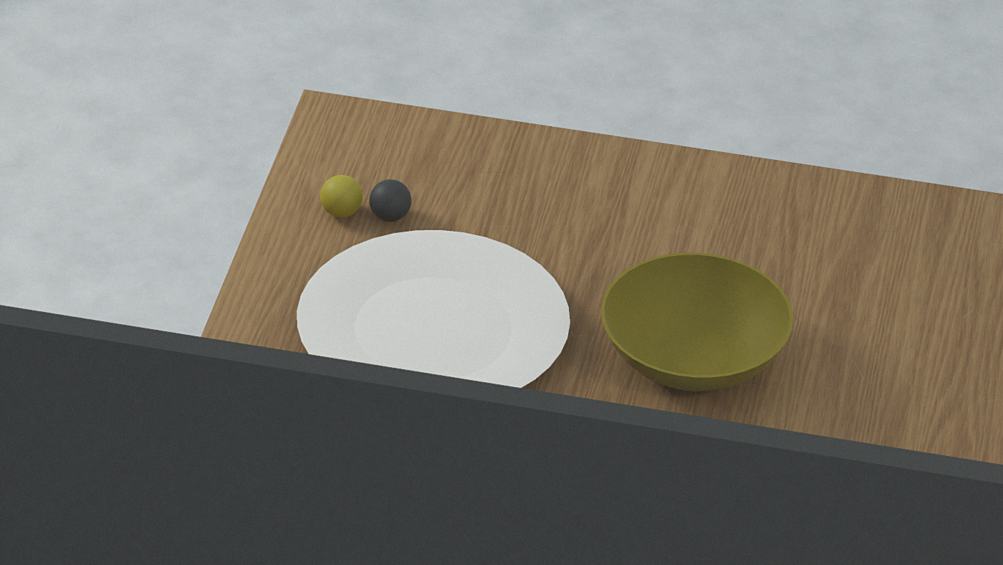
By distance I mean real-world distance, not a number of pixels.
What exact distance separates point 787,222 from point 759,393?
9.69 inches

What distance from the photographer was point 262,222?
368.4 centimetres

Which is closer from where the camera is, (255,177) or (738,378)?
(738,378)

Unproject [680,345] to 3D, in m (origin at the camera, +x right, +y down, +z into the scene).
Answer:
(0.162, 0.057, 3.557)

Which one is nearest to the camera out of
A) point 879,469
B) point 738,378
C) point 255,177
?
point 879,469

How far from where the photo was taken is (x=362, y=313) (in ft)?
11.747

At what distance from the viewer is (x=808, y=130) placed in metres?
4.845

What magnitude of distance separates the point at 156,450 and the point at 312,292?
68.1 centimetres

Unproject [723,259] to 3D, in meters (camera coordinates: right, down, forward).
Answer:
(0.202, -0.021, 3.578)

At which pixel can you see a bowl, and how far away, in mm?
[696,320], 3582 mm

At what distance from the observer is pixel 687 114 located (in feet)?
15.955

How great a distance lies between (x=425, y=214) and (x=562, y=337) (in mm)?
231

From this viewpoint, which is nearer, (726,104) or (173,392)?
(173,392)

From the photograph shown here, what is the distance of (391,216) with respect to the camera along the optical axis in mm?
3670

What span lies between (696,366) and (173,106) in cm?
146.5

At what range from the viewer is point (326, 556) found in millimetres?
2949

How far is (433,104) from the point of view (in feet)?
15.964

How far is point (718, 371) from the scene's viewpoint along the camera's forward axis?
3.532 metres
